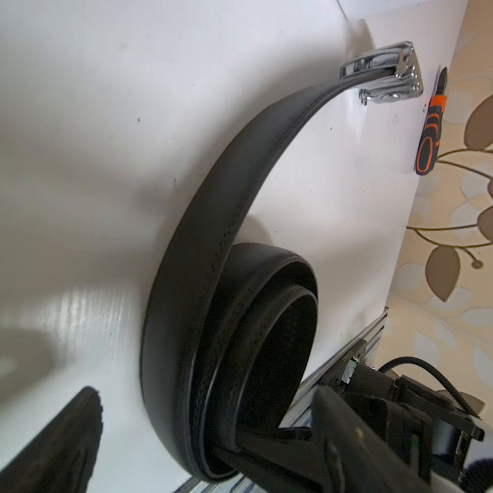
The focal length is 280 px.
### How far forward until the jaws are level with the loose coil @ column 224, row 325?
The loose coil @ column 224, row 325: 2.8cm.

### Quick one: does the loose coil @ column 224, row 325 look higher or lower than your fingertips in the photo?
The loose coil @ column 224, row 325 is higher in the photo.

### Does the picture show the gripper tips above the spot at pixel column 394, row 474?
Yes.

